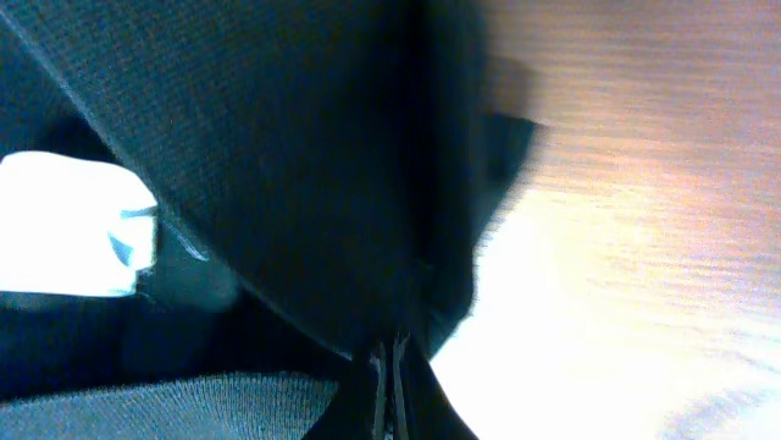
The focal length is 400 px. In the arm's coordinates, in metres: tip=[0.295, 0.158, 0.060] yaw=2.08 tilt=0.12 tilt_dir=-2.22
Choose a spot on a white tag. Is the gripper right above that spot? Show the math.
White tag: pixel (77, 246)
Where the gripper would land: (396, 246)
Offset right in the picture ~ -0.140 m
Offset up in the picture ~ -0.003 m
Picture right, in the arm's axes = (cos(yaw), sin(yaw)) = (cos(2.08), sin(2.08)) = (-0.487, 0.873)
Picture up, in the arm's axes = (-sin(yaw), cos(yaw)) = (-0.873, -0.487)
Move = offset right * picture right + offset up * picture up = -0.140 * (-0.487, 0.873) + (-0.003) * (-0.873, -0.487) = (0.071, -0.121) m
New position = tip + move = (0.295, 0.158) + (0.071, -0.121) = (0.366, 0.037) m
Length of the move = sqrt(0.071**2 + (-0.121)**2) = 0.140 m
Lined up (within 0.02 m)? 0.140 >= 0.02, so no
